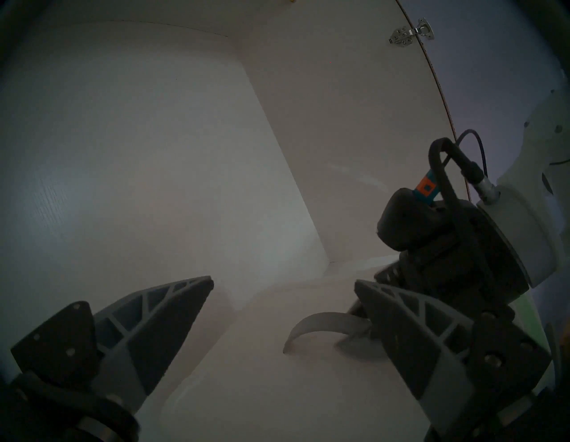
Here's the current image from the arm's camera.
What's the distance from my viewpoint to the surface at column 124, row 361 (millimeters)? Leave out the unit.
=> 54
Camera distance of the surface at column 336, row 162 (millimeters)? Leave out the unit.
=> 712
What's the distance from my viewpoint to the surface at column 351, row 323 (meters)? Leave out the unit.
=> 0.209
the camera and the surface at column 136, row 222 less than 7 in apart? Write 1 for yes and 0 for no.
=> 0
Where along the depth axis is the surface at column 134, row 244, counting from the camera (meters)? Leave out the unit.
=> 0.362
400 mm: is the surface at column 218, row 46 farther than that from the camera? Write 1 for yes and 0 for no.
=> 1
